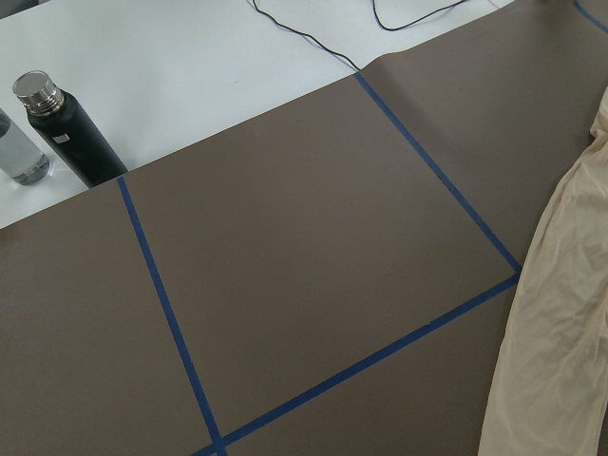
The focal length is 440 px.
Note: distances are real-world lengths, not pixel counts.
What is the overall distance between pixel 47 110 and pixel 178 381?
39.9 centimetres

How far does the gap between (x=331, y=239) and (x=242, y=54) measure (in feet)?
1.716

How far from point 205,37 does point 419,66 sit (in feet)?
1.575

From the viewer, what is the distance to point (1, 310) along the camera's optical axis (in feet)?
1.845

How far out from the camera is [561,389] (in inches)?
18.45

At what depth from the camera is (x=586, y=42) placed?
70.6cm

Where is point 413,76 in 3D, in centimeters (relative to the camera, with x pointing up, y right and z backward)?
(24.4, 17.3, -69.9)

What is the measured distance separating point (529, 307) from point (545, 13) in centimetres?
53.3

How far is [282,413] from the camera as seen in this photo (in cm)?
48.1

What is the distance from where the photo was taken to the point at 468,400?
1.552 feet

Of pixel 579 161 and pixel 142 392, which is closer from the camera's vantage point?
pixel 142 392

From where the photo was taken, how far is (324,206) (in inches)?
23.64

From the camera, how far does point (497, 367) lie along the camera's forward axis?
1.584 ft

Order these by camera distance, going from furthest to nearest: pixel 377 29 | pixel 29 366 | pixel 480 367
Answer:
pixel 377 29
pixel 29 366
pixel 480 367

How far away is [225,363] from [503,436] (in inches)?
12.06

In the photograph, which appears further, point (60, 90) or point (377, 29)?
point (377, 29)

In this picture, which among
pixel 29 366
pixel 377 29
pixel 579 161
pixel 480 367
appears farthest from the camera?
pixel 377 29

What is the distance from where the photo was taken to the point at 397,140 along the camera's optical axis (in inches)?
25.33

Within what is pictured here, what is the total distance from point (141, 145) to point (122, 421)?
19.53 inches

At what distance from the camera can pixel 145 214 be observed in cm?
61.6

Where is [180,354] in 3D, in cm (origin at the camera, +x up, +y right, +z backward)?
(-14.6, -14.5, -51.9)

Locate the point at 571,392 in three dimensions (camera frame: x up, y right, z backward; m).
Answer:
(-0.172, 0.283, -0.467)
